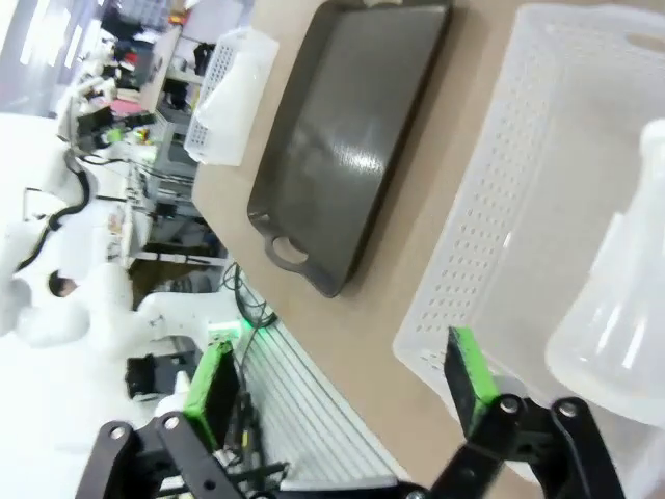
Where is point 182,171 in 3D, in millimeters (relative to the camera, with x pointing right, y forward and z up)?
(-999, 2321, 582)

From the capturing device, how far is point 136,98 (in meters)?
3.205

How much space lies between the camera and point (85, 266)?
2530mm

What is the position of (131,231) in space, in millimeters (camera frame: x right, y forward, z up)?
(-1361, 2295, 186)

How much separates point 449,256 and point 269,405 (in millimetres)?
727

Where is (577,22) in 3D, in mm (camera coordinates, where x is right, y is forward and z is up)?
(166, 180, 161)

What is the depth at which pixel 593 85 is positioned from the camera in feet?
0.755

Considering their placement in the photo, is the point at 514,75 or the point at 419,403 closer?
the point at 514,75

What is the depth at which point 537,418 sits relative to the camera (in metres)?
0.099

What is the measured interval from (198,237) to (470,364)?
3198 mm

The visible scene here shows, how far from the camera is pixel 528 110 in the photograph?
9.58 inches

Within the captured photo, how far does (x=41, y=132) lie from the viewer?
10.244 feet

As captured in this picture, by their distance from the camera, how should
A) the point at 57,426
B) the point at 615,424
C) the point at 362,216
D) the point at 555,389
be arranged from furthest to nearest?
the point at 57,426 > the point at 362,216 > the point at 555,389 > the point at 615,424

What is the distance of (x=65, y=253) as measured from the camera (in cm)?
250.3

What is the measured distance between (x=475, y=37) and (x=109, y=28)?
171.91 inches

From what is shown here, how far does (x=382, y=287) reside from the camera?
40.6 cm

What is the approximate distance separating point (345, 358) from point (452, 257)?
0.226 m

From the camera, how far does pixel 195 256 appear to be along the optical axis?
264.5cm

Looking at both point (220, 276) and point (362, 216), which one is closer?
point (362, 216)

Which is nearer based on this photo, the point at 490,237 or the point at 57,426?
the point at 490,237

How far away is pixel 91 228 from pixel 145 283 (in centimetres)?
63.7

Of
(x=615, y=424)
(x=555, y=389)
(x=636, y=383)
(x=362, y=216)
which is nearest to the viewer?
(x=636, y=383)

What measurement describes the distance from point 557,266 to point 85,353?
375.6 centimetres
